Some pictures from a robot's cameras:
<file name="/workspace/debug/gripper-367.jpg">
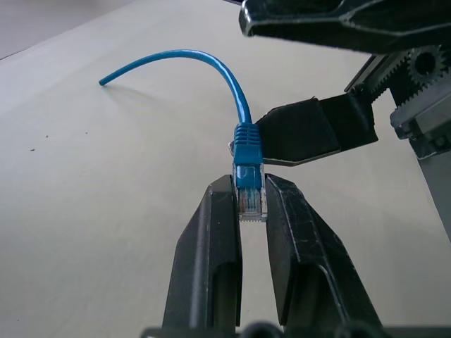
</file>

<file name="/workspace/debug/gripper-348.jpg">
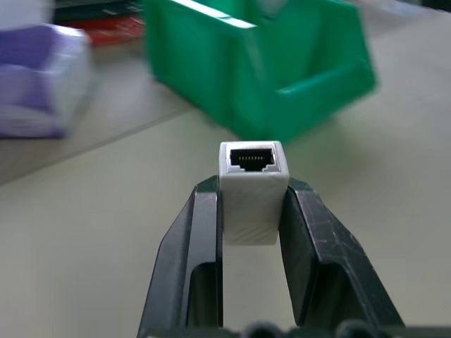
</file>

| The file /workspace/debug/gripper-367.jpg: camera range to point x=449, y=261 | 18.0 cm |
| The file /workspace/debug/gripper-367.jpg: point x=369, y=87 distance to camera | 12.8 cm |
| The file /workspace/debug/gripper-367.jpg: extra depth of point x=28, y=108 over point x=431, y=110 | 11.6 cm |
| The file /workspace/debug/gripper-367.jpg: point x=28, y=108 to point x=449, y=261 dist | 32.3 cm |
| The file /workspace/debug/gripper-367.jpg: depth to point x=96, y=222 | 15.8 cm |
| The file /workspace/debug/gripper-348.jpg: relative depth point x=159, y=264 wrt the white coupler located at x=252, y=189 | -2.2 cm |
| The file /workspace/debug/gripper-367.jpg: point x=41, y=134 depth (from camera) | 19.8 cm |
